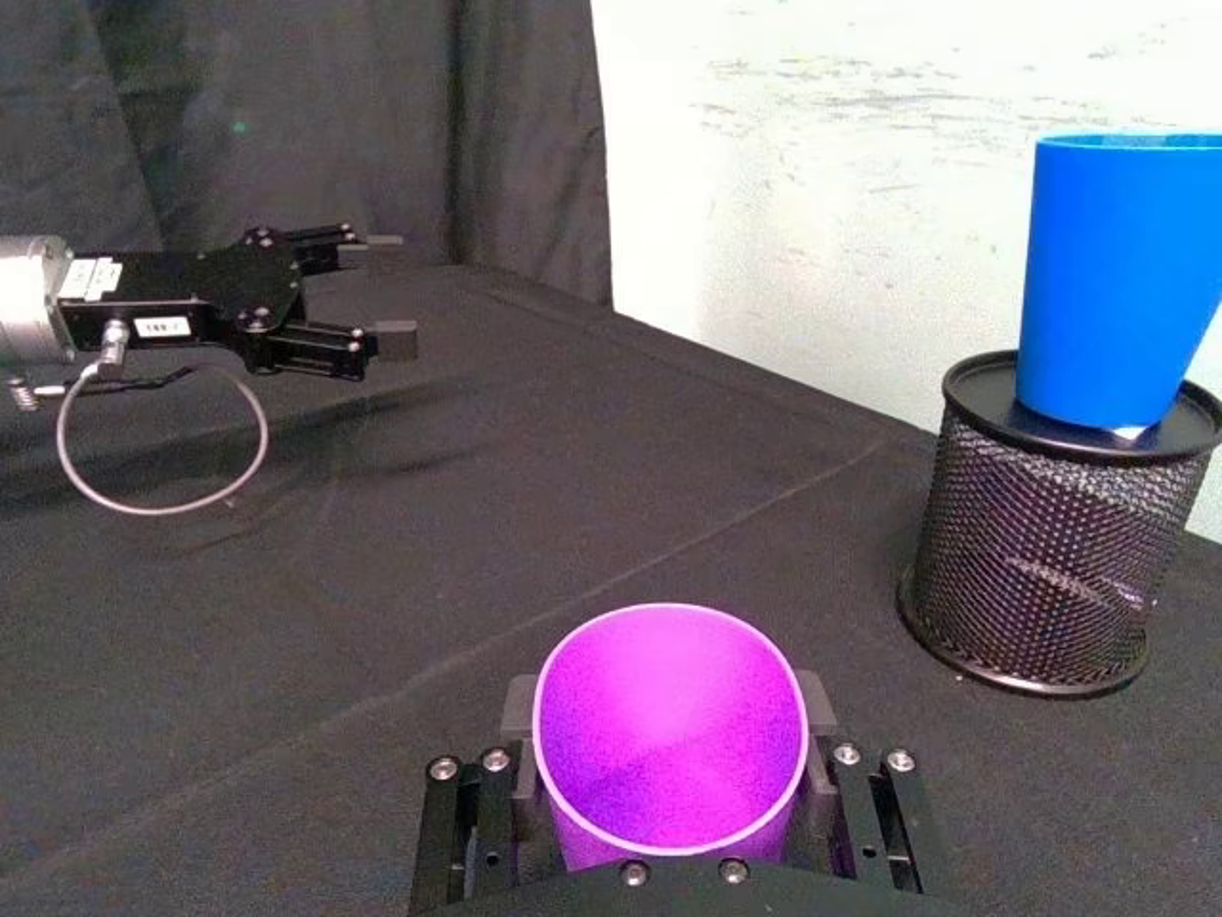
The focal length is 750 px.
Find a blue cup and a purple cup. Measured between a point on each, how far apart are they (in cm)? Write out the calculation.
Blue cup: pixel (1117, 285), depth ≈ 21.1 cm
Purple cup: pixel (663, 736), depth ≈ 17.4 cm
Gap across the image ≈ 17.4 cm
Depth gap = 21.1 - 17.4 = 3.7 cm
Straight-line distance = √(gap across the image² + depth gap²) = √(17.4² + 3.7²) = 17.8 cm
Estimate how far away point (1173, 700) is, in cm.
26.0
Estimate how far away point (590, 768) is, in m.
0.170
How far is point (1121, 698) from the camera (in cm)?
26.2
